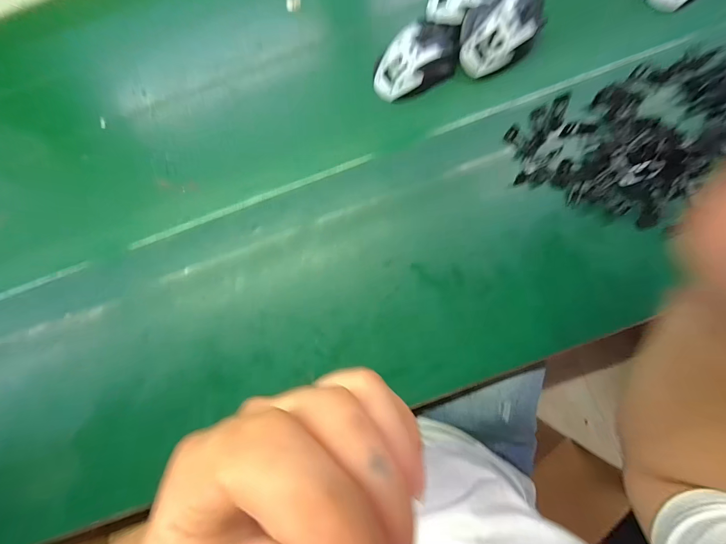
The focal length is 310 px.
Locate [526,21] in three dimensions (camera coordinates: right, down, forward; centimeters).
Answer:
(18.6, -28.5, 35.1)

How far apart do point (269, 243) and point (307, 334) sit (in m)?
0.12

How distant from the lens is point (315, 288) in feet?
1.25

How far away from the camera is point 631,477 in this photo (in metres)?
0.29

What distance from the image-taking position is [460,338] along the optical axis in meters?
0.37

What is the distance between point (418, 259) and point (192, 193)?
0.30m

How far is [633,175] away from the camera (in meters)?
0.35

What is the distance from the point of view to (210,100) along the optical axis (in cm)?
40.9

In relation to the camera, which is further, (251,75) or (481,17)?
(251,75)

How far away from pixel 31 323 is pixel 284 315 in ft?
1.04

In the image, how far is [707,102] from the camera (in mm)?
362

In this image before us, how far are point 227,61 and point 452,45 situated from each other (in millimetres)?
294

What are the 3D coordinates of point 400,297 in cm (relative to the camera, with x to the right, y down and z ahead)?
(4.6, 3.2, 37.6)

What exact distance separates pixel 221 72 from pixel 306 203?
0.715ft

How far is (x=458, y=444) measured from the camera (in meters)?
0.40

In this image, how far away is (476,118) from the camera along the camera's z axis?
15.65 inches

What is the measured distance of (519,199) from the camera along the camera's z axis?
0.38 meters

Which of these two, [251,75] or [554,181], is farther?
[251,75]

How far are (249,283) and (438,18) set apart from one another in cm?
41.0

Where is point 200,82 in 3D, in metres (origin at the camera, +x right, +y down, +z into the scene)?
(-0.217, -0.253, 0.412)

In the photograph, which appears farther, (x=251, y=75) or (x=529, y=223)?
(x=251, y=75)
